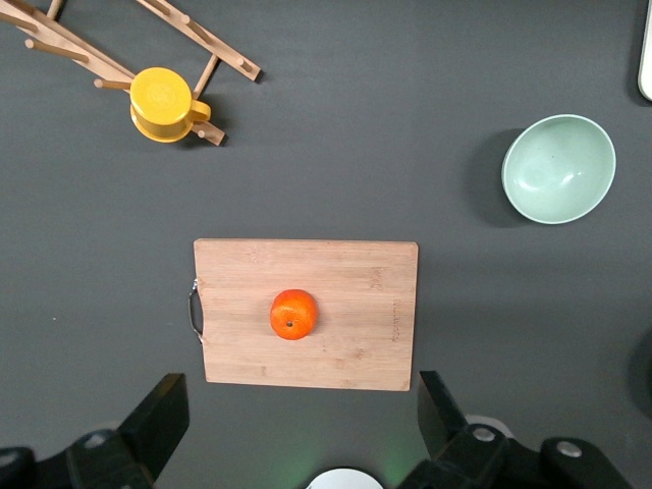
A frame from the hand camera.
> How far off is the spot at pixel [304, 341] from whoever took this picture, in mm?
about 612 mm
> How far off is the spot at pixel [565, 313] from whoever took this picture, in mm?
about 585 mm
> How far off is the spot at pixel [103, 186] from whoever took this picture, in mm?
about 590 mm
> How far off is the spot at pixel [618, 401] from whoever took this picture, in mm?
about 612 mm
> How far off is the spot at pixel [225, 262] from whoever took this picture, in mm?
about 591 mm
> How far off is the spot at pixel [215, 310] from whoever took this picture, in mm?
about 611 mm
> How much distance separates the camera from the spot at pixel [315, 289], in mm?
about 589 mm
